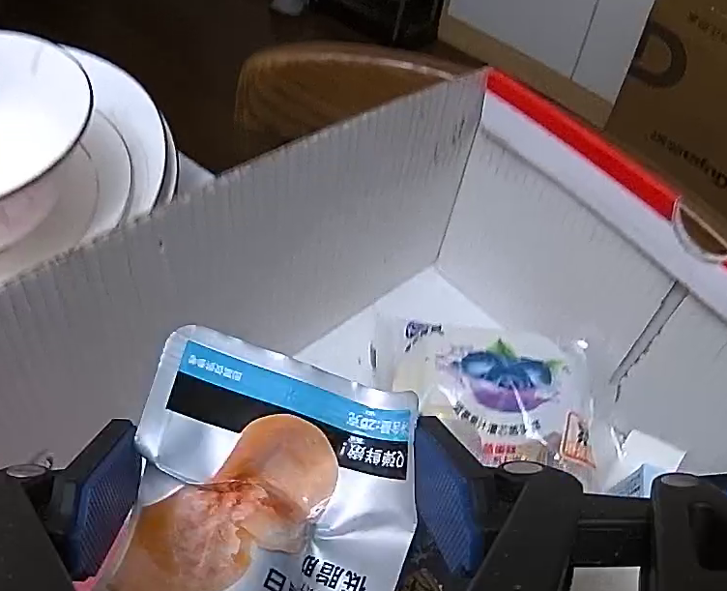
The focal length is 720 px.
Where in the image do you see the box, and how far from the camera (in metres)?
(128, 314), 0.202 metres

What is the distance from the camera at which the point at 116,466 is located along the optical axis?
0.125 m

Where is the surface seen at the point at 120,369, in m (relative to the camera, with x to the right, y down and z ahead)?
(-0.074, 0.023, 0.215)

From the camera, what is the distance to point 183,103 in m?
1.659

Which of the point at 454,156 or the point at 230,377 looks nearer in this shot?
the point at 230,377

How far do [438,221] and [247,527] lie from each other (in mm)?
201

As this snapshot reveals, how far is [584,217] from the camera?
262 mm

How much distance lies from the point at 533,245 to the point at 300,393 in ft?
0.530

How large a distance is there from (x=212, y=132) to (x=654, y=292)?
4.814ft

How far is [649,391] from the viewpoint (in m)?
0.275

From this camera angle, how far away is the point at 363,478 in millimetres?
151

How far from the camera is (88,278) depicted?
0.592ft

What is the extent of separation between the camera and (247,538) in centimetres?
13.8

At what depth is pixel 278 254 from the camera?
241 mm

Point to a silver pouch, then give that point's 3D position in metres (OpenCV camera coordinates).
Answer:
(273, 517), at (-0.017, 0.045, 0.141)

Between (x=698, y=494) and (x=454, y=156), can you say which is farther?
(x=454, y=156)

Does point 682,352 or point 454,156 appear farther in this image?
point 454,156

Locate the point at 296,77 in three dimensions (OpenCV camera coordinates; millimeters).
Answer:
(-39, -131, 424)

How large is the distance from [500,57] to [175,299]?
73.38 inches
